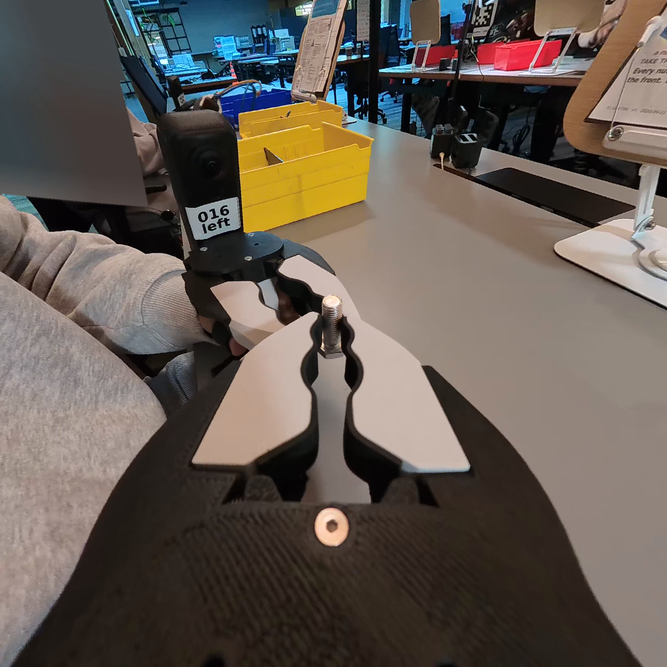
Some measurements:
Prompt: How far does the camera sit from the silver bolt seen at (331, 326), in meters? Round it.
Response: about 0.14 metres

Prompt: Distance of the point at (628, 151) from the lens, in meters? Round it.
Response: about 0.27 metres

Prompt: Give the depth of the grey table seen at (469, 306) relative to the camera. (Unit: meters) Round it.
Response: about 0.33 metres

